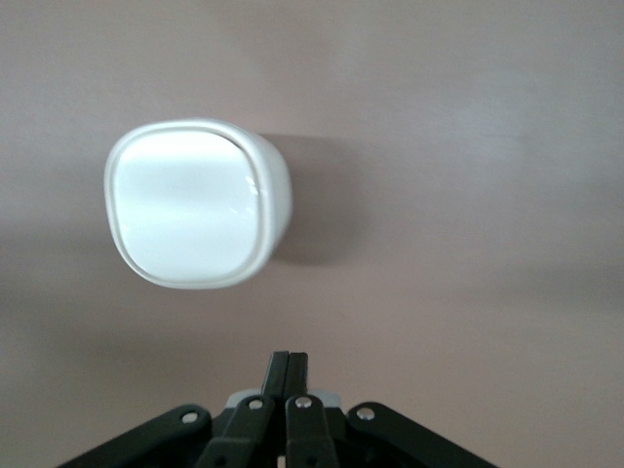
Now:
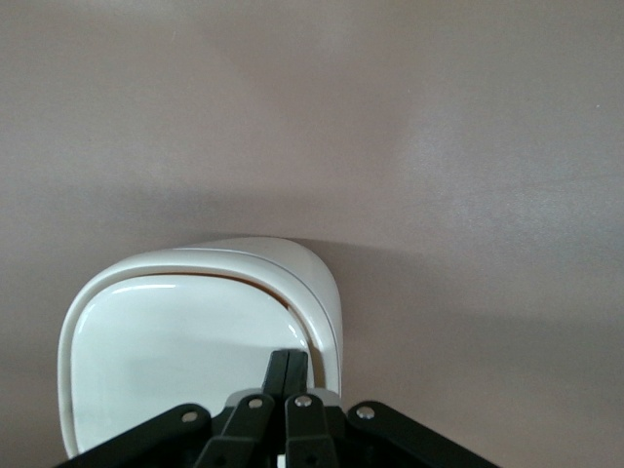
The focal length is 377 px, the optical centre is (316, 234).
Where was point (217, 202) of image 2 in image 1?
[197, 109]
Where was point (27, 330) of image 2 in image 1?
[65, 217]
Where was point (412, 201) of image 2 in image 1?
[338, 98]
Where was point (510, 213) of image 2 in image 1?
[408, 102]
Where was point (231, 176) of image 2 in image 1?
[205, 88]
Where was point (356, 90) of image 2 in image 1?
[292, 15]
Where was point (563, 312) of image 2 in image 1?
[448, 174]
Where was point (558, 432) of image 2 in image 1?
[448, 260]
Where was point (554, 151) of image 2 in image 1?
[438, 54]
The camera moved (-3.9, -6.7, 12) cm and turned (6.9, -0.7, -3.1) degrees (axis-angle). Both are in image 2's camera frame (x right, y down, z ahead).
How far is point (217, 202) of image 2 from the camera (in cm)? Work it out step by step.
In image 1: (197, 109)
Lens distortion: small
Without the rotation = (197, 109) rotated by (-6.9, 0.7, 3.1) degrees = (211, 152)
Parallax in y = 152 - 202 = -50 px
Pixels from centre = 152 - 234 = -82 px
Depth = (focal length × move down - pixels from centre × move ahead) / parallax = (377 × (-6.7) - (-82) × 12) / (-50) = (-2525.9 - (-984)) / (-50) = -1541.9 / (-50) = 30.8 cm
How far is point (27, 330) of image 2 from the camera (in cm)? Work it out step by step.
In image 1: (65, 217)
Lens distortion: small
Without the rotation = (65, 217) rotated by (-6.9, 0.7, 3.1) degrees = (72, 249)
Parallax in y = 249 - 330 = -81 px
Pixels from centre = 249 - 234 = 15 px
Depth = (focal length × move down - pixels from centre × move ahead) / parallax = (377 × (-6.7) - 15 × 12) / (-81) = (-2525.9 - 180) / (-81) = -2705.9 / (-81) = 33.4 cm
